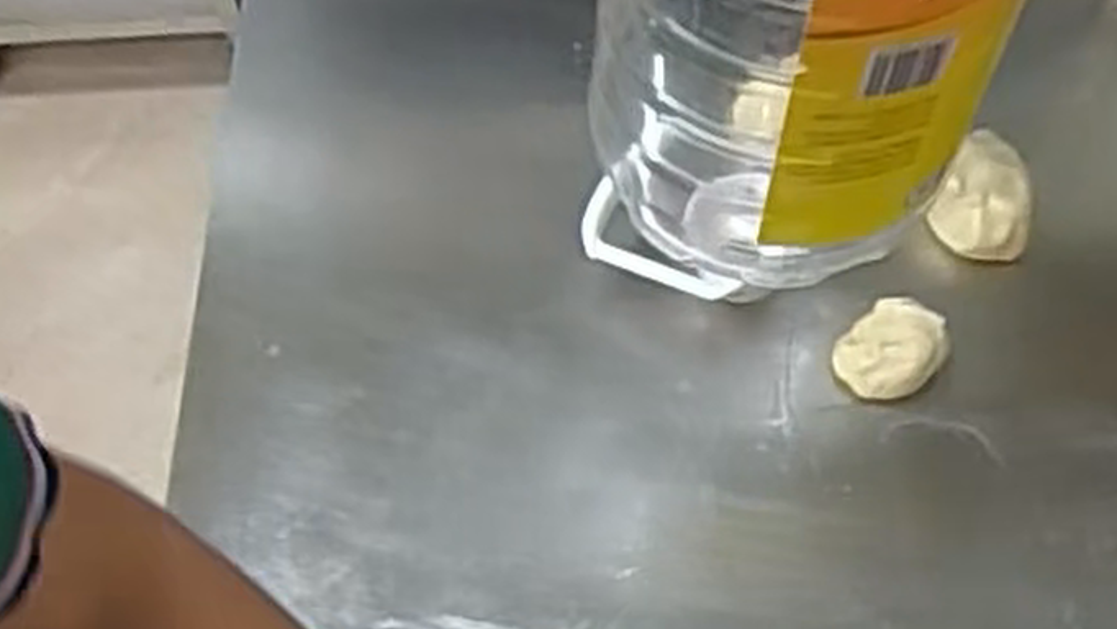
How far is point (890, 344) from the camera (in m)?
0.605
